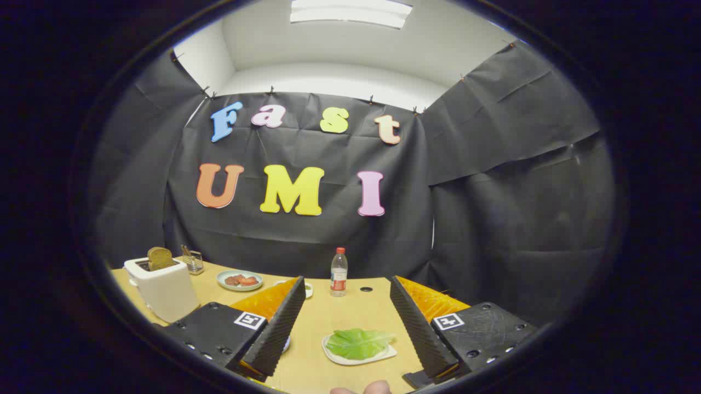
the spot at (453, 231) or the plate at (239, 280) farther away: the spot at (453, 231)
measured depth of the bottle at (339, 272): 58.8 centimeters
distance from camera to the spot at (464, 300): 61.4 centimeters
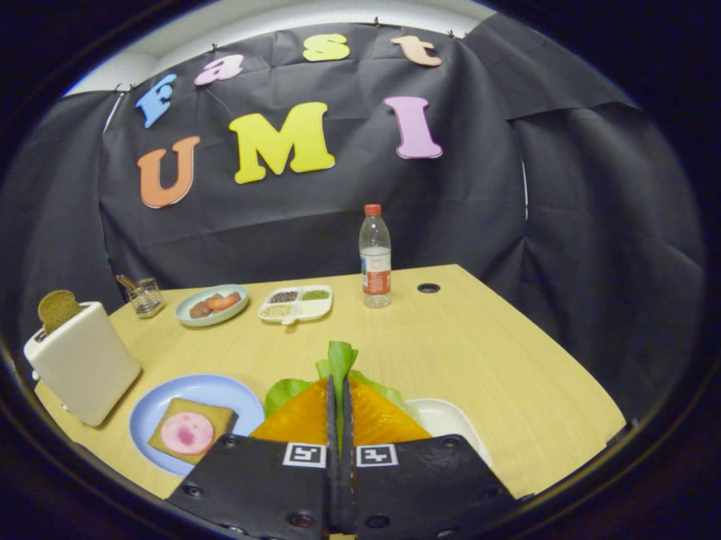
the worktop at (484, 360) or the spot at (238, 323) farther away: the spot at (238, 323)
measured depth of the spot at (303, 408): 9.6 centimeters
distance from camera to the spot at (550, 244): 62.5 centimeters
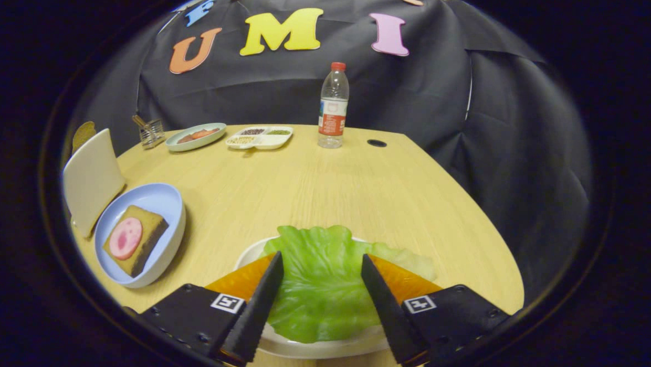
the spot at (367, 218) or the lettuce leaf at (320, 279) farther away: the spot at (367, 218)
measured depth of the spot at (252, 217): 21.8 centimeters
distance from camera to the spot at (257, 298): 7.3 centimeters
